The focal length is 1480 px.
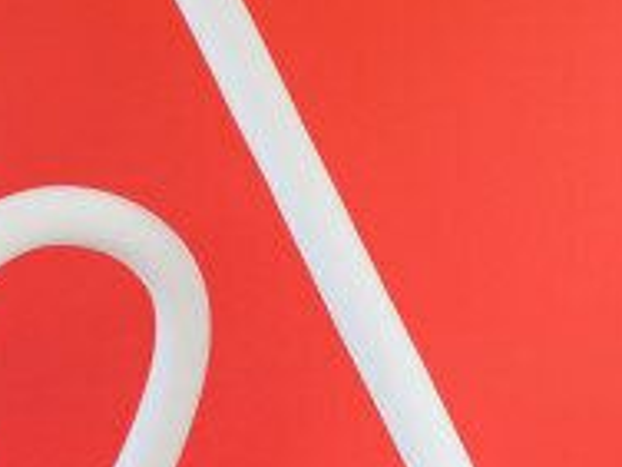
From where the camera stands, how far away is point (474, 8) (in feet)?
12.8

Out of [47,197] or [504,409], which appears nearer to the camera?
[47,197]

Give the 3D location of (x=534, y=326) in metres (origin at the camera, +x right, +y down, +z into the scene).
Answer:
(0.57, 0.24, 3.90)

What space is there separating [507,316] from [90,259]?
109 cm

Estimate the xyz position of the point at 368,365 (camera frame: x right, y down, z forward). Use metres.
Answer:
(0.10, 0.24, 2.74)

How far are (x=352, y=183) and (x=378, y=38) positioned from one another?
14.9 inches

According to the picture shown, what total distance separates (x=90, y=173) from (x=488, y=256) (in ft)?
3.43

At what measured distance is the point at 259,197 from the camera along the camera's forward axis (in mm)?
3836

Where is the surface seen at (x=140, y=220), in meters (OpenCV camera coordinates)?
(-0.34, -0.03, 2.93)

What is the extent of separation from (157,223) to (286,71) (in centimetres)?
98

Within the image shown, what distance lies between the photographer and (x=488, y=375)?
3888 mm

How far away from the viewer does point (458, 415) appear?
3870mm

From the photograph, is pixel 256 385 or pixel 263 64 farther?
pixel 256 385

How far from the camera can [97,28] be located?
150 inches

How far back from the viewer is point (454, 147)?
3.88 metres

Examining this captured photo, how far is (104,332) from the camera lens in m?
3.81

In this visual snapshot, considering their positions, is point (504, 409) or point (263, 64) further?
point (504, 409)

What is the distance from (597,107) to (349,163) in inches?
25.5

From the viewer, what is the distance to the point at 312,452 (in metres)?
3.84

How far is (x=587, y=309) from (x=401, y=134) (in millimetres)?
657

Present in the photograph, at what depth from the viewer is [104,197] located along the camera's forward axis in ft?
9.44
